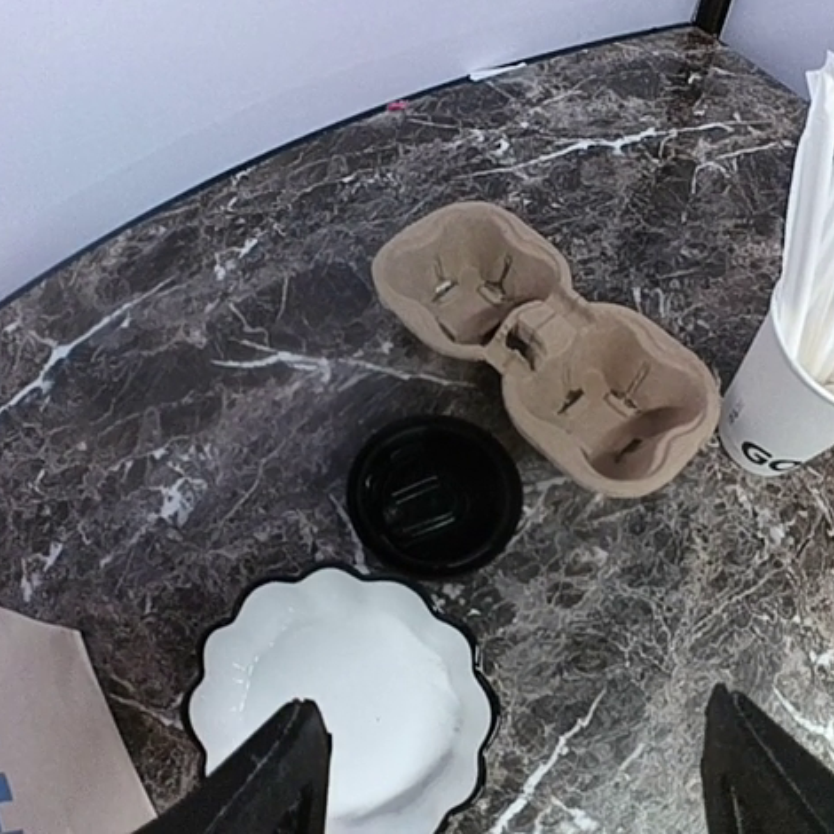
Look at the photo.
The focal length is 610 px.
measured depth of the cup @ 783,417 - 28.5 cm
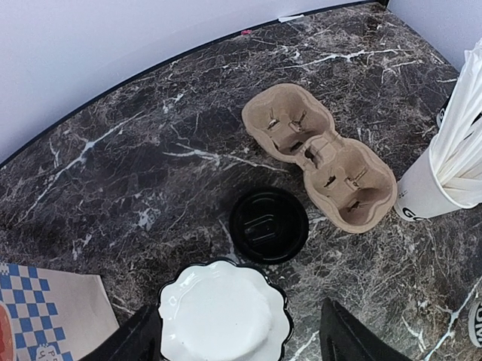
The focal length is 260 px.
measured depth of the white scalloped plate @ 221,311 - 25.8 cm
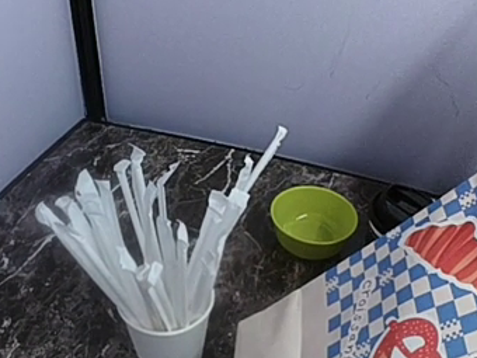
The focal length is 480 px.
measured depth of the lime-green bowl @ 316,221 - 63.2 cm
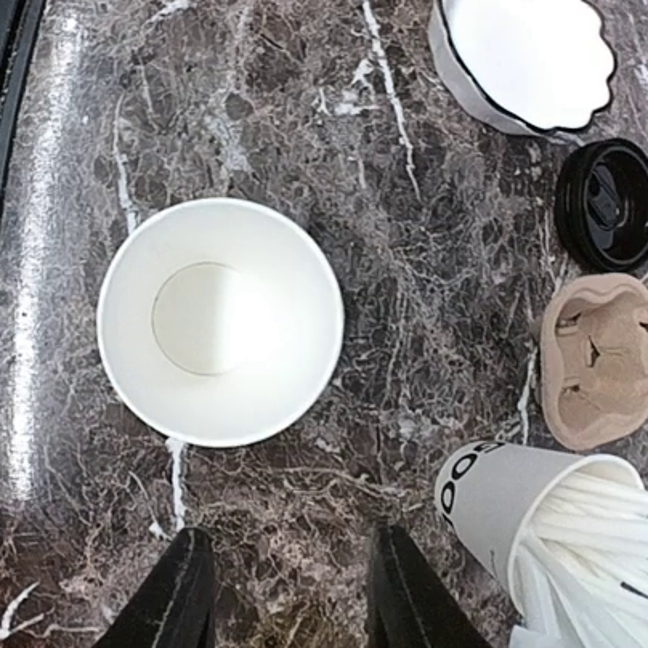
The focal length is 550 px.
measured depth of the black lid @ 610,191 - 33.8 cm
